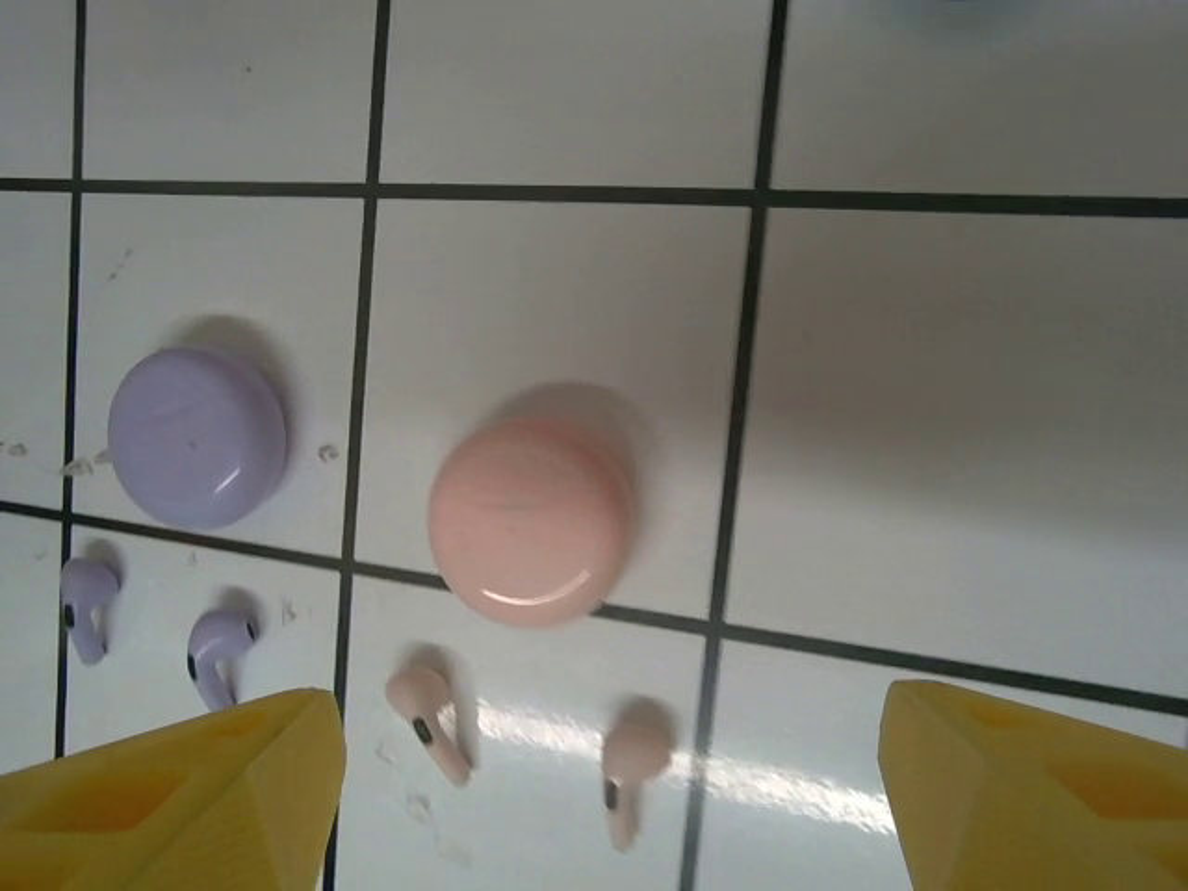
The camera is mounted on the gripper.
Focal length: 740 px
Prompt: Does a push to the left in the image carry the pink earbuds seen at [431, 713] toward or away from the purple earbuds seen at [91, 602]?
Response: toward

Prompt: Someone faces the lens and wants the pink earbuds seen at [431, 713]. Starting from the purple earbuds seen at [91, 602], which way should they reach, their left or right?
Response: left

